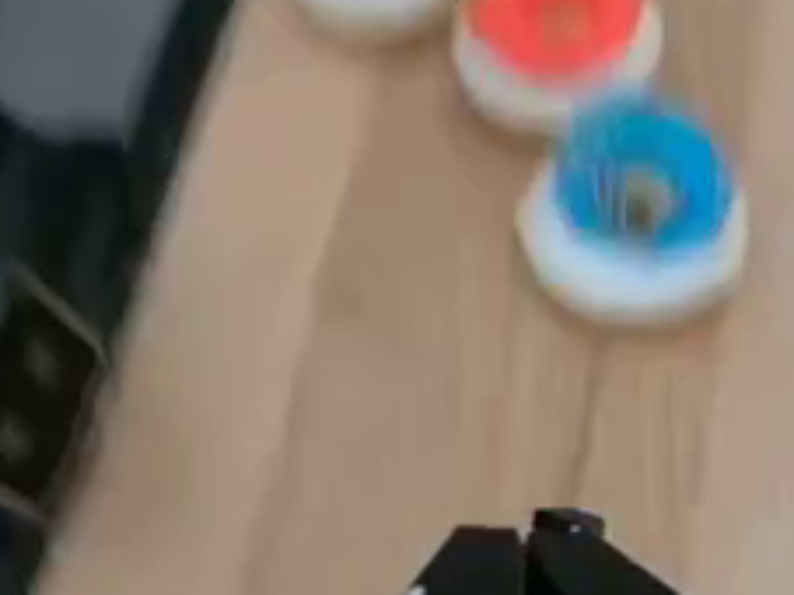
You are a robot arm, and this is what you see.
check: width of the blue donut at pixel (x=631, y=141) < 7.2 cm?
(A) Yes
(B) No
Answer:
A
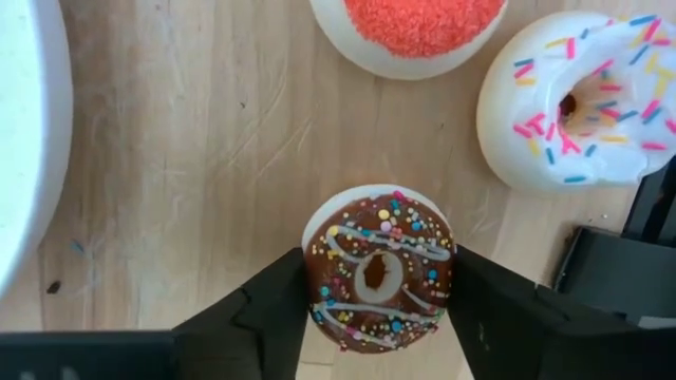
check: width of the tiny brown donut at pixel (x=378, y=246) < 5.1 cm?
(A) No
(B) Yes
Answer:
B
